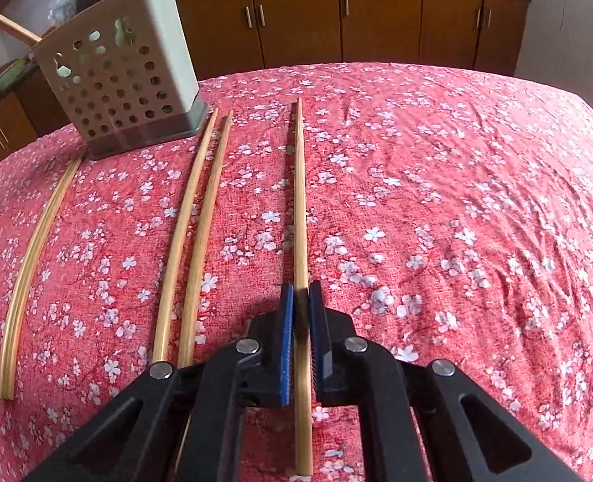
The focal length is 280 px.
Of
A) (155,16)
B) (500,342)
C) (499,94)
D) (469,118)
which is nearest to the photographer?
(500,342)

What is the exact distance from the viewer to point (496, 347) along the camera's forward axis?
10.0 centimetres

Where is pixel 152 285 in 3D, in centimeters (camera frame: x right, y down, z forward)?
(-7.9, 2.5, 13.9)

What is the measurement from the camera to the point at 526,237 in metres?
0.128

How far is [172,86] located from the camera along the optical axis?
17.7 centimetres

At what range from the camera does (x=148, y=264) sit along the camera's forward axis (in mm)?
147

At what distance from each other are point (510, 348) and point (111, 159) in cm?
32.7

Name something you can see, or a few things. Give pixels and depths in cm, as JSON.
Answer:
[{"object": "table", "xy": [484, 197], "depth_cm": 15.0}, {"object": "perforated utensil holder", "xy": [119, 74], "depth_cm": 15.7}]

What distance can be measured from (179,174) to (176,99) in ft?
0.206

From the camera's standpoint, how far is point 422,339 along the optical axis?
0.110 metres

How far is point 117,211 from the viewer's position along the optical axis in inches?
6.89

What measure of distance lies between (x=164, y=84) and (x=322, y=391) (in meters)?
0.220

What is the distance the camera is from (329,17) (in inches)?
36.67

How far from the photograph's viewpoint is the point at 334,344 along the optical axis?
0.257 feet

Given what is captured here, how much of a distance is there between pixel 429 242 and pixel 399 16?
133.7 cm

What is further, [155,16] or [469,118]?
[469,118]

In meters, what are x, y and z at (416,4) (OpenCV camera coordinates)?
(0.550, -1.064, 0.853)

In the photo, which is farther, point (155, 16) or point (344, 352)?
point (155, 16)
